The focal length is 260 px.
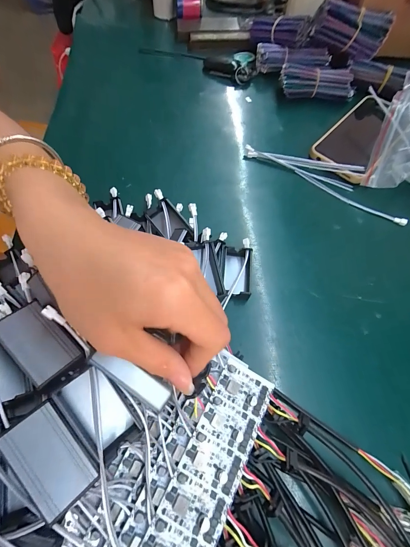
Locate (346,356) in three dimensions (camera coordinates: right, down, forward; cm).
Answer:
(13.3, 7.8, 24.8)

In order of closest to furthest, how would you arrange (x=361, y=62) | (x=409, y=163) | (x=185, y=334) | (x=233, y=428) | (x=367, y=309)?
1. (x=185, y=334)
2. (x=233, y=428)
3. (x=367, y=309)
4. (x=409, y=163)
5. (x=361, y=62)

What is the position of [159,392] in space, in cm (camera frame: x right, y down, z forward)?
(-2.7, 6.9, 15.2)

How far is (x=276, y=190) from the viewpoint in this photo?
0.331m

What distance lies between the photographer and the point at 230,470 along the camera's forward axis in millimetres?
171

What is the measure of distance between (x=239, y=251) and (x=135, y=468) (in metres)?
0.206

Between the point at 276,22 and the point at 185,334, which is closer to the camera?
the point at 185,334

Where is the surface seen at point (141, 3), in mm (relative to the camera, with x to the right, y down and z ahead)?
(-128, -539, 518)

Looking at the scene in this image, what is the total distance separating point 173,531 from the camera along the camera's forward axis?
0.508ft

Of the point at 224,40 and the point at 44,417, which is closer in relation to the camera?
the point at 44,417

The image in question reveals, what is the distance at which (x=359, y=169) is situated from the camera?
0.331 meters

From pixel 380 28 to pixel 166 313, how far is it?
54.5 centimetres

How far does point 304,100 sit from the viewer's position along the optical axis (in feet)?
1.299

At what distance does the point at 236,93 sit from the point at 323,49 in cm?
14.6

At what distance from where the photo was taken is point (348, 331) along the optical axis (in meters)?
0.258

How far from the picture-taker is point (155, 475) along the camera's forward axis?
0.168 m

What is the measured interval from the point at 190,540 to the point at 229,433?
0.194 ft

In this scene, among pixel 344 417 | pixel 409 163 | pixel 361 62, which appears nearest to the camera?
pixel 344 417

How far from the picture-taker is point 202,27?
0.446 metres

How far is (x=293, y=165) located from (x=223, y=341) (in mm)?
289

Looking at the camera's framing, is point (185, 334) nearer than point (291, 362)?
Yes

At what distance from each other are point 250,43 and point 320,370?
1.723 ft

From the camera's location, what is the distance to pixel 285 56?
0.404 metres
